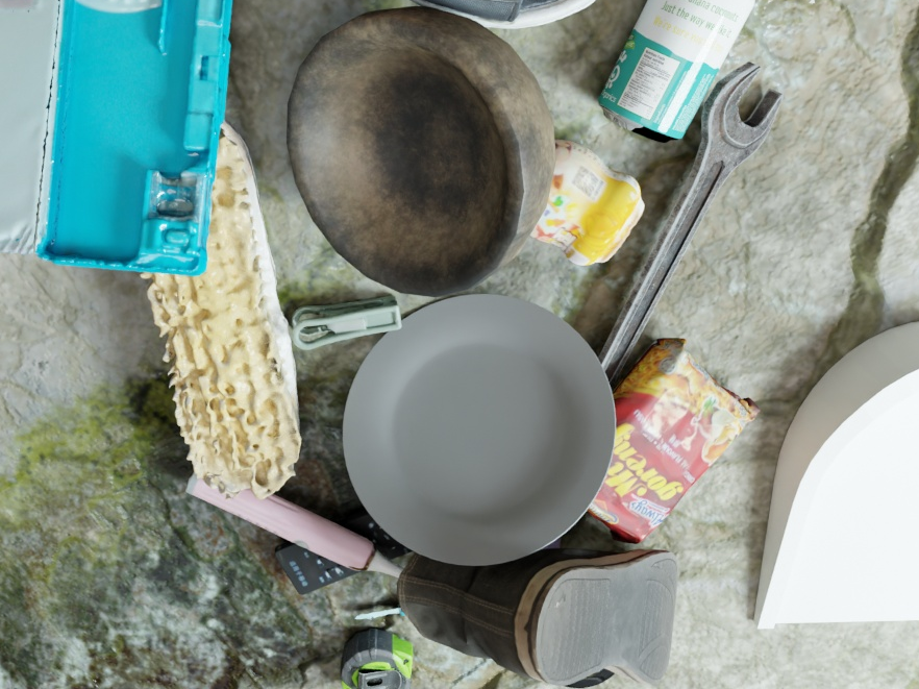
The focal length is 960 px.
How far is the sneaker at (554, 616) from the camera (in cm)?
66.5
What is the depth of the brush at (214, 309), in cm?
63.2
